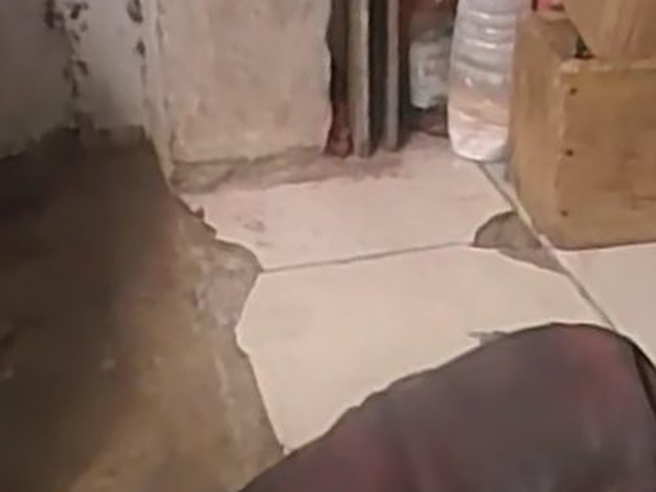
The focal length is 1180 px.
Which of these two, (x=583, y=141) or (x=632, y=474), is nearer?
(x=632, y=474)

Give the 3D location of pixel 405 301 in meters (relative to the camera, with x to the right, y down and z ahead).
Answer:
(0.063, 0.045, 0.954)

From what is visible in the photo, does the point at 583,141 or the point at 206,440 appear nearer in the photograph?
the point at 206,440

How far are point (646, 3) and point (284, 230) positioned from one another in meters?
0.36

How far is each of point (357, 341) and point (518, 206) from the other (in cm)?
25.6

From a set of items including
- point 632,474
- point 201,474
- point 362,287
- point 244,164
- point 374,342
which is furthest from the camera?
point 244,164

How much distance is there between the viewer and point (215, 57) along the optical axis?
3.420 feet

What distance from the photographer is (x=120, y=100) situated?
114.0 centimetres

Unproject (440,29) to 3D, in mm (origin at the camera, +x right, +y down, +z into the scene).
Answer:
(112, -216, 1161)

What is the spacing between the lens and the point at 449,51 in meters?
1.15

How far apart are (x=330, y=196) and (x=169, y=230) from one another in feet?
0.50

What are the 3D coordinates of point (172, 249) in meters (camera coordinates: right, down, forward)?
(-0.132, 0.002, 1.016)

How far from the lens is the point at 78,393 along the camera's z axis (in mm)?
853

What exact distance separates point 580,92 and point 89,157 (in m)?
0.48

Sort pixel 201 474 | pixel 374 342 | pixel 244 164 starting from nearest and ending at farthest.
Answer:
pixel 201 474, pixel 374 342, pixel 244 164

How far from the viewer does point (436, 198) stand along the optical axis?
3.579ft

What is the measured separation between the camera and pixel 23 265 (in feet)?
3.26

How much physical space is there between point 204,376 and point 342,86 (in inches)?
14.41

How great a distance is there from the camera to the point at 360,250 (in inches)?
39.50

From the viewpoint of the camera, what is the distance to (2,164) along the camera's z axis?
114.1 centimetres

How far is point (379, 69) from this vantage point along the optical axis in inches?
45.34

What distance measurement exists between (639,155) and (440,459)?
17.36 inches

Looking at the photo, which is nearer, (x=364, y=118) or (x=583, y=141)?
(x=583, y=141)
